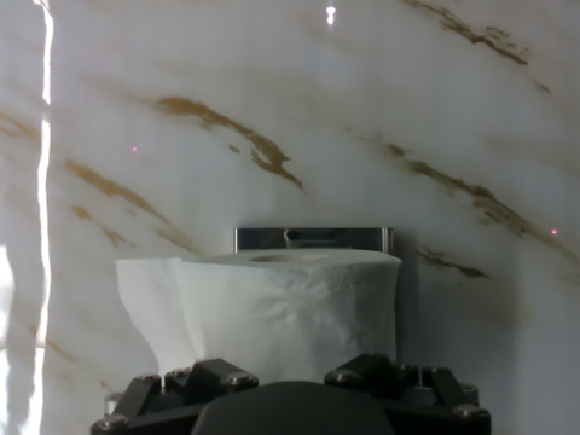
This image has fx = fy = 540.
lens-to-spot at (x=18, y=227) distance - 364 mm
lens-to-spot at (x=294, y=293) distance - 193 mm
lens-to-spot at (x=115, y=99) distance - 359 mm
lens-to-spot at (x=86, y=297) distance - 358 mm
